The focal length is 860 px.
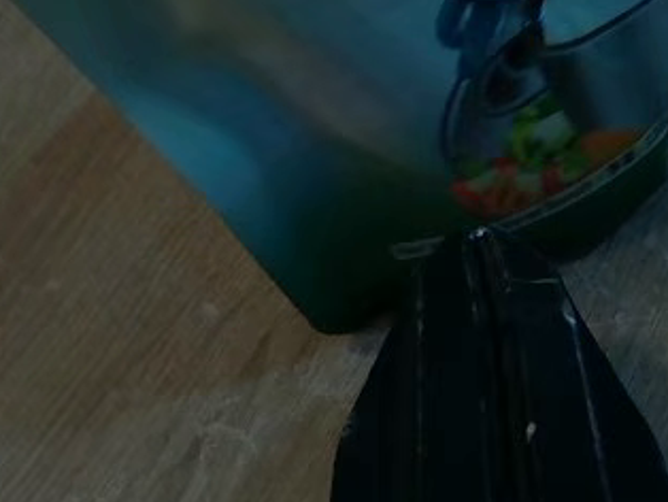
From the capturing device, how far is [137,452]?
14.4 cm

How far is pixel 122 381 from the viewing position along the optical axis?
154mm

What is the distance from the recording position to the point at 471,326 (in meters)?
0.083

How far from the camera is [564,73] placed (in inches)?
4.35

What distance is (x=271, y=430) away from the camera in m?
0.136

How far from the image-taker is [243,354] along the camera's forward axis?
0.483ft

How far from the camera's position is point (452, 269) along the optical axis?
0.309ft

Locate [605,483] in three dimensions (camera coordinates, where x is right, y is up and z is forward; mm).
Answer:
(21, -18, 67)

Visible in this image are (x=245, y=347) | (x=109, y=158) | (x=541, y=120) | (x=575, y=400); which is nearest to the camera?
(x=575, y=400)

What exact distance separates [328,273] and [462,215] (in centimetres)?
2.1

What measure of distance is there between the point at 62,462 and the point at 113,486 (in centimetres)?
1.2

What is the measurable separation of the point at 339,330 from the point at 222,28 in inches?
2.27

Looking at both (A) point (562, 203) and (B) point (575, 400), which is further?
(A) point (562, 203)

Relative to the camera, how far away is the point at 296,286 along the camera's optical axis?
126 millimetres

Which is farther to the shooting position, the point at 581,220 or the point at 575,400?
the point at 581,220

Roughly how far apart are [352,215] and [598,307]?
39 millimetres

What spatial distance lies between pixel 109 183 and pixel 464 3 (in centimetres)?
11.2

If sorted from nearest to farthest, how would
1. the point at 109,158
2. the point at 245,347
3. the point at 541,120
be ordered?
the point at 541,120 < the point at 245,347 < the point at 109,158

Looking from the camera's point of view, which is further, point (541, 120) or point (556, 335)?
point (541, 120)

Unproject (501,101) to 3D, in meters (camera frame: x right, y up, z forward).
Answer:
(0.022, 0.020, 0.109)

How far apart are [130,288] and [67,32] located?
0.267 ft

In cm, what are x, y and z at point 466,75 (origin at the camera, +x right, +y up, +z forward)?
(1.7, 2.2, 10.5)

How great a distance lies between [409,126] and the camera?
0.357ft
